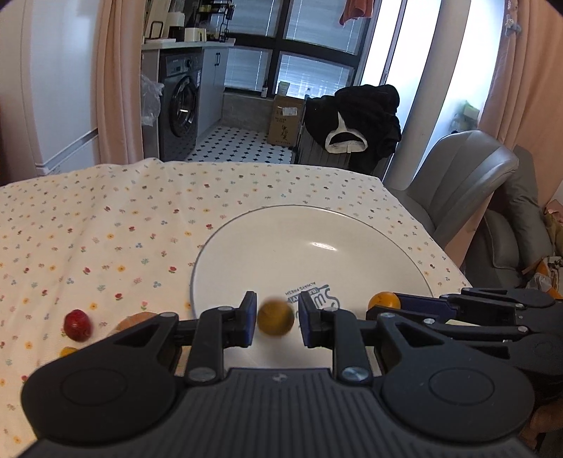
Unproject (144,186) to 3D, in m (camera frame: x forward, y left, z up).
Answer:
(0.317, 0.181, 0.066)

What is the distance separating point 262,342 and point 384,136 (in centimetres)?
104.2

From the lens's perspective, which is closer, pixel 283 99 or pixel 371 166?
pixel 371 166

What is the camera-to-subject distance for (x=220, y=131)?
94.84 inches

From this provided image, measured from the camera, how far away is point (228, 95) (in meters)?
2.34

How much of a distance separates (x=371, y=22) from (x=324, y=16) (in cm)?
45.1

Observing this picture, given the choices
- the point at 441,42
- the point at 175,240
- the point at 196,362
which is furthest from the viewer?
the point at 441,42

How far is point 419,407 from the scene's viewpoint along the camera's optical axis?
0.04 meters

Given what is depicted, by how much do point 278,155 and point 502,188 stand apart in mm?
1740

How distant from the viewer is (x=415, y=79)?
3.259ft

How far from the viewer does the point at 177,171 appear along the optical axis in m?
0.35

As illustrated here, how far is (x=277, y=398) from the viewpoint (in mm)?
51

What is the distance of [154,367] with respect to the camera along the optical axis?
0.06 meters

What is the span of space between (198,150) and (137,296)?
2.05 m

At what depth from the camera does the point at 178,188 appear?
0.32 metres

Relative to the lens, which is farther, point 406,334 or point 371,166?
point 371,166

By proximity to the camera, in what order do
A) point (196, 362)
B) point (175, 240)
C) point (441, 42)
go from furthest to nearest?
point (441, 42) > point (175, 240) > point (196, 362)

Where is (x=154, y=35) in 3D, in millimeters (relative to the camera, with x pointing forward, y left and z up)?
(1043, 716, 1149)

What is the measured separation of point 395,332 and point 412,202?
1173 millimetres

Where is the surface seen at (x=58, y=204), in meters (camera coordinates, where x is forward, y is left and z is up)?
(0.256, 0.295, 0.041)

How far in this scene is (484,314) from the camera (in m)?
0.14

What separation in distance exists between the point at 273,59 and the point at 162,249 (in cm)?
261.4

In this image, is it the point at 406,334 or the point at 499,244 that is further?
the point at 499,244
